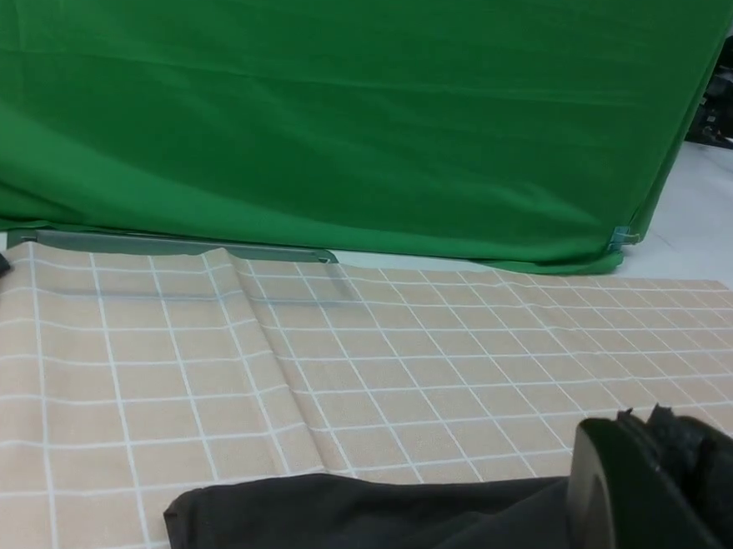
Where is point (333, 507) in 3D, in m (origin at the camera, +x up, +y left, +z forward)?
(-0.139, 0.019, 0.446)

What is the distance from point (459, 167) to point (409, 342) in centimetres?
20.8

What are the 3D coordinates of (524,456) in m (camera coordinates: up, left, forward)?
(-0.134, -0.116, 0.558)

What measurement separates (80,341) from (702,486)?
0.497m

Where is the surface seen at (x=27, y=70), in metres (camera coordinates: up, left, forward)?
(0.157, 0.260, 0.577)

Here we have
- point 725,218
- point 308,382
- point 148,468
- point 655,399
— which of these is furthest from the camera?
point 725,218

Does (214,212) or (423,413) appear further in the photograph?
(214,212)

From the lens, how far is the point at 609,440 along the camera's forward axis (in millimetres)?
105

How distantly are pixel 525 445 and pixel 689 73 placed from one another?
0.452 meters

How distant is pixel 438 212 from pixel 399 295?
0.116 metres

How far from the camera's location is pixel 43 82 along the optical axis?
0.585 metres

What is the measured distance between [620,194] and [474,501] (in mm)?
478

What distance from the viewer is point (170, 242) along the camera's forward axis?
675mm

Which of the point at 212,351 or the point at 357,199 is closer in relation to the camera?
the point at 212,351

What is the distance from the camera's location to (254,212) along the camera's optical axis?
2.313 feet

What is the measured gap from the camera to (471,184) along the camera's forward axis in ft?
2.537

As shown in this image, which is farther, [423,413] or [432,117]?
[432,117]

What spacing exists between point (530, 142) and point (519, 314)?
0.576 ft

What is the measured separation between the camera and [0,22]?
554mm

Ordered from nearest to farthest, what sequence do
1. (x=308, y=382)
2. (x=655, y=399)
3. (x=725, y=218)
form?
1. (x=308, y=382)
2. (x=655, y=399)
3. (x=725, y=218)

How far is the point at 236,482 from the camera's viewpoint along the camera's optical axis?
0.458 m

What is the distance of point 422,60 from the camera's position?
2.234 feet

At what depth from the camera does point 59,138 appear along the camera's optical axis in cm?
61.3
